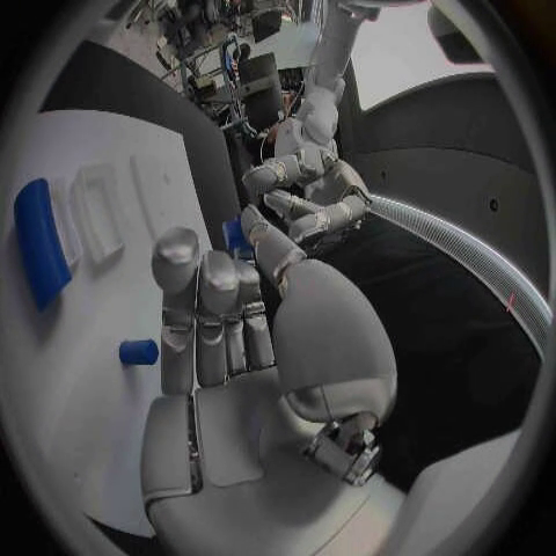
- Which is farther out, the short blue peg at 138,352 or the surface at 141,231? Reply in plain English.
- That would be the surface at 141,231.
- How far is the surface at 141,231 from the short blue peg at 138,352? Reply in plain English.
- Just about 0.117m.
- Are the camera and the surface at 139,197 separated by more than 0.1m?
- Yes.
